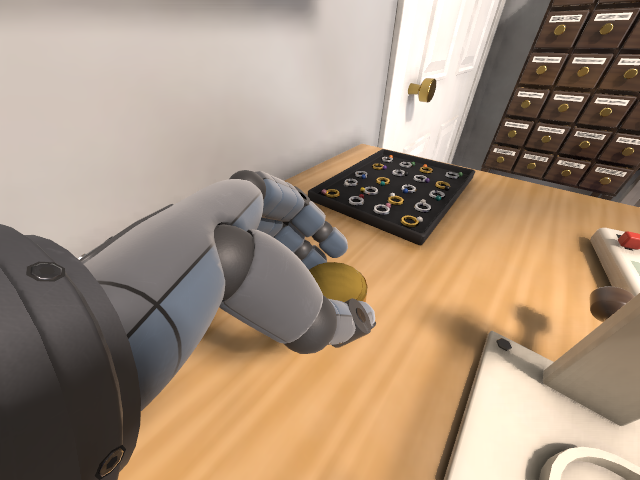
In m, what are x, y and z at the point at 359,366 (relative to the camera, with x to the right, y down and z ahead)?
(0.030, 0.095, 0.186)

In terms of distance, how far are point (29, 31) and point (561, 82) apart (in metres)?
1.438

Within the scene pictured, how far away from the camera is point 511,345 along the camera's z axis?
7.48 inches

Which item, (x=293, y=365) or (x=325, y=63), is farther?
(x=325, y=63)

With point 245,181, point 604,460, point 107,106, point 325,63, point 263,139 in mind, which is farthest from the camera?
point 325,63

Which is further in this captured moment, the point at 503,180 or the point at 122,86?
the point at 503,180

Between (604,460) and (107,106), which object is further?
(107,106)

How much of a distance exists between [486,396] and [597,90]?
134.6 cm

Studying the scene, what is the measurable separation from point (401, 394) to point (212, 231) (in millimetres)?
173

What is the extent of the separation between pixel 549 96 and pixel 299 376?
55.47 inches

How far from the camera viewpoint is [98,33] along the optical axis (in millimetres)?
204

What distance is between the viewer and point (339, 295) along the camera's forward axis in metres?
0.142

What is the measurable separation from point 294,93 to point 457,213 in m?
0.302

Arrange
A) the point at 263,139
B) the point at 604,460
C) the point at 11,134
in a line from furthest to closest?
the point at 263,139 → the point at 11,134 → the point at 604,460

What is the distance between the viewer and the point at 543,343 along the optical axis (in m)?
0.200

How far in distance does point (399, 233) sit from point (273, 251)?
254 millimetres

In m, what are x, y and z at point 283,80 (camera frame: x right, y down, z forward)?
(-0.053, -0.231, 0.359)

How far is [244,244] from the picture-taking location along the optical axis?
72mm

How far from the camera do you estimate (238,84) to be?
0.310m

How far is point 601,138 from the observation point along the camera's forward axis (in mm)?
951

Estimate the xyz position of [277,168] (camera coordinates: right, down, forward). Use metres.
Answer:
(-0.071, -0.120, 0.417)

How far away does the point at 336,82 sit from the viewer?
1.468 ft

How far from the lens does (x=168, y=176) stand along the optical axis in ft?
0.946
